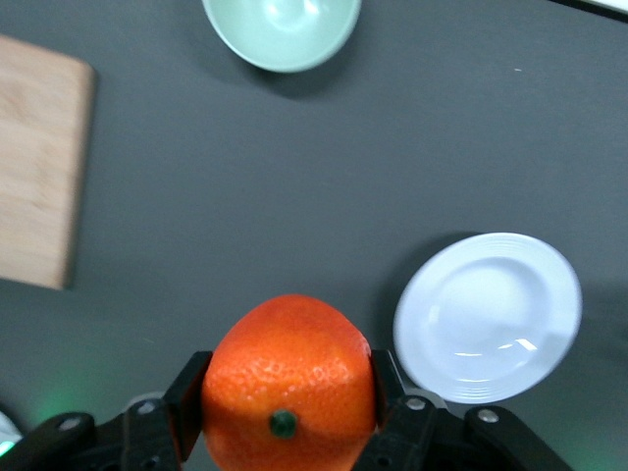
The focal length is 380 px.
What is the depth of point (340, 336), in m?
0.139
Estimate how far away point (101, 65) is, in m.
0.373
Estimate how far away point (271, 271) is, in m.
0.441
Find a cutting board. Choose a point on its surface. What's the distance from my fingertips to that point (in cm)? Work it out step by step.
Where the fingertips would meet: at (293, 383), depth ≈ 16.4 cm
Cutting board: at (46, 85), depth ≈ 36.1 cm
Ahead = object depth − fingertip depth = 36.1 − 16.4 = 19.7 cm
Right of the fingertips ≈ -24.8 cm
Down from the fingertips ≈ -20.9 cm
Straight-line distance = √(ahead² + right² + down²) = √(19.7² + (-24.8)² + (-20.9)²) = 37.9 cm
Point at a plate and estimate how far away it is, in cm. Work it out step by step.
Pixel: (487, 316)
Opposite edges: (396, 348), (579, 287)
Span in pixels = √((579 − 396)² + (348 − 287)²) = 193 px
Physical span ≈ 22.4 cm
Distance from the camera = focal length × physical span ÷ span in pixels = 380 × 22.4 ÷ 193 = 44.1 cm
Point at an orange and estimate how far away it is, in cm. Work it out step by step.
Pixel: (288, 396)
Opposite edges: (203, 382), (373, 382)
Span in pixels = 373 − 203 = 170 px
Physical span ≈ 5.9 cm
Distance from the camera = focal length × physical span ÷ span in pixels = 380 × 5.9 ÷ 170 = 13.2 cm
